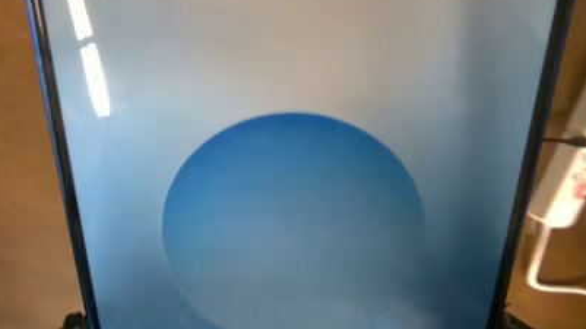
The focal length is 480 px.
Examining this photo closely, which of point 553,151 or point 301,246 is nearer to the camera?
point 301,246

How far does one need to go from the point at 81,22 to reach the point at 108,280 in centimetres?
4.4

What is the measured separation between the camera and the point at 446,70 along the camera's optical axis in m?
0.070

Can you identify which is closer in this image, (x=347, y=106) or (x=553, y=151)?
(x=347, y=106)

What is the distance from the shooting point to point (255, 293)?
8.6 cm

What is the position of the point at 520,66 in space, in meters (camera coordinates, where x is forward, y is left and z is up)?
(0.070, -0.034, 0.014)

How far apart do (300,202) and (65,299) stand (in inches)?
12.29

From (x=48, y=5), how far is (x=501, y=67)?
0.066 m

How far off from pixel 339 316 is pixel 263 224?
23mm

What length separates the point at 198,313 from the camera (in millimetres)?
87

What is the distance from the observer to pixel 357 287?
0.279 ft

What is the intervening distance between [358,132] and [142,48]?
0.035 m

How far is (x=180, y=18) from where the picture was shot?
0.069m

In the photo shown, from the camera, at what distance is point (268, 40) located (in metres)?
0.070

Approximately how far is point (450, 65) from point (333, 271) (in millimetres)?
40

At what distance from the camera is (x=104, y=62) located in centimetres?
7.1

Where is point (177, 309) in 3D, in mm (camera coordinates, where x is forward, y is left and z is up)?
(87, 21, -27)

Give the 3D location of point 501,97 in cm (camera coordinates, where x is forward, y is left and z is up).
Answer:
(7.1, -3.1, 1.0)

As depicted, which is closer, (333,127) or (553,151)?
(333,127)

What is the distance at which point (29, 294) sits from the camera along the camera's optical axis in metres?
0.320

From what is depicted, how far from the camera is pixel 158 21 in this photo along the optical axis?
2.70 inches
